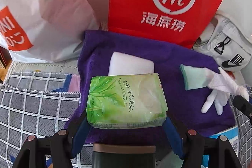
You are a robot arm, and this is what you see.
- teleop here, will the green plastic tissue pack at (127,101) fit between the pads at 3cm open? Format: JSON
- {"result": false}
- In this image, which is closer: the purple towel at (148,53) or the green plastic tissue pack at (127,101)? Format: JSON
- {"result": "green plastic tissue pack"}
